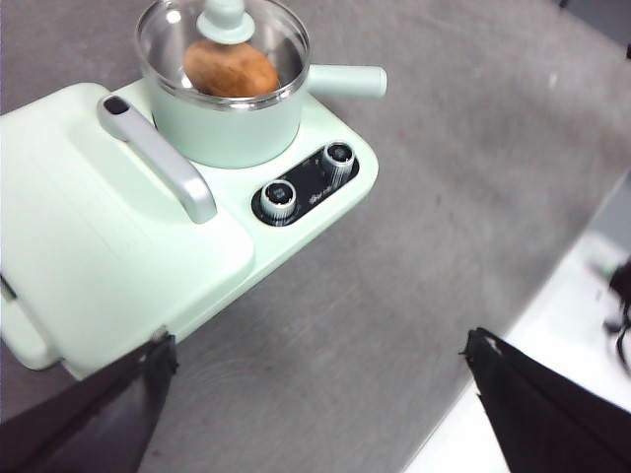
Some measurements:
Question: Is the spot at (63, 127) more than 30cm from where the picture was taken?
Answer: Yes.

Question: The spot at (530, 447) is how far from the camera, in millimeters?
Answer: Roughly 92mm.

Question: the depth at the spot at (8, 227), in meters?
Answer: Roughly 0.35m.

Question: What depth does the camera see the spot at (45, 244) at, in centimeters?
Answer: Roughly 35cm.

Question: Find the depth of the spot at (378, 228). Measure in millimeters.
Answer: Roughly 512mm.

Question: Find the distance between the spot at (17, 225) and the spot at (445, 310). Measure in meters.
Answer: Roughly 0.40m.

